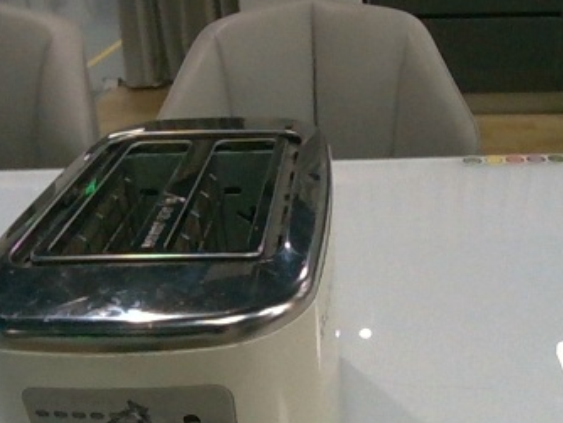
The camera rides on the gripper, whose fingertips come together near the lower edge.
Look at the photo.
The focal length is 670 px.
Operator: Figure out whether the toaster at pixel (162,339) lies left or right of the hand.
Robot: left
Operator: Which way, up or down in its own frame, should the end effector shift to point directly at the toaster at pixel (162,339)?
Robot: down
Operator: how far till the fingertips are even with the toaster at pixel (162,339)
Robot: about 4.9 inches
